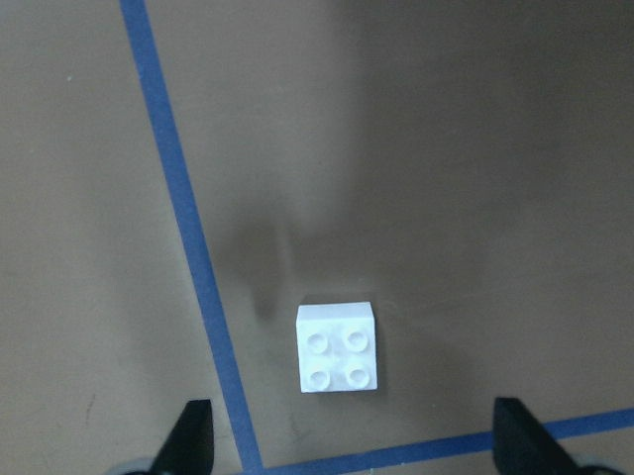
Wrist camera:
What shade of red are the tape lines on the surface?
They're blue, not red
Find the true width of the block seen at (337, 346). A rough figure will do.
3 cm
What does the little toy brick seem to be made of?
It seems to be made of plastic.
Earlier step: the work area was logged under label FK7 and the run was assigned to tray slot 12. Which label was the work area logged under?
The work area was logged under label FK7.
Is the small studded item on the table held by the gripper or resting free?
Resting free
